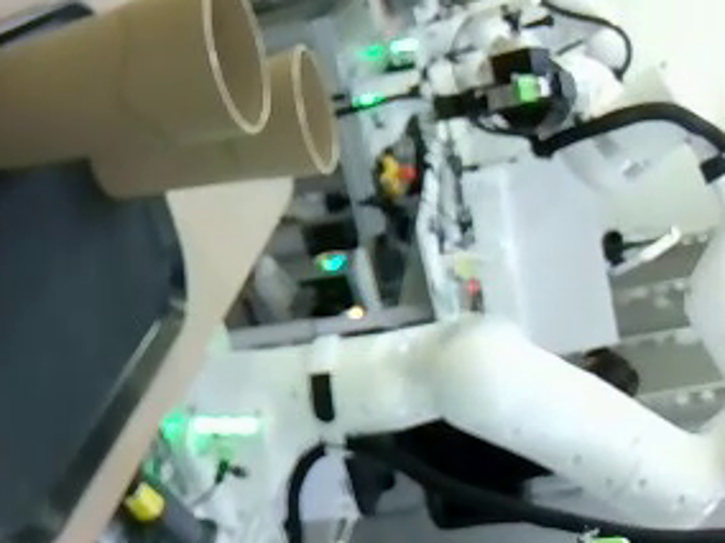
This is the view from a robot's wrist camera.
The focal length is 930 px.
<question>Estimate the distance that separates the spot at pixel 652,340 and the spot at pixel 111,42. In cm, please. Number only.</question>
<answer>475.1</answer>
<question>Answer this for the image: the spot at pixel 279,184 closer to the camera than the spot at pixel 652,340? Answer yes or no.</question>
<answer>yes</answer>
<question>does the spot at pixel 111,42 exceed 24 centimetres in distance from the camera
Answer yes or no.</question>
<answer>yes</answer>
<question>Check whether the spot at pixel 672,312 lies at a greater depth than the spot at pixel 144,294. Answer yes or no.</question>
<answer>yes</answer>
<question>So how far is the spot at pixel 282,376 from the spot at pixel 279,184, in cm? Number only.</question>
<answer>21.5</answer>
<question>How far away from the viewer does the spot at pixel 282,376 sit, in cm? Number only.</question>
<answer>101.9</answer>
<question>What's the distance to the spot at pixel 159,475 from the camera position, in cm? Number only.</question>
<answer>95.1</answer>
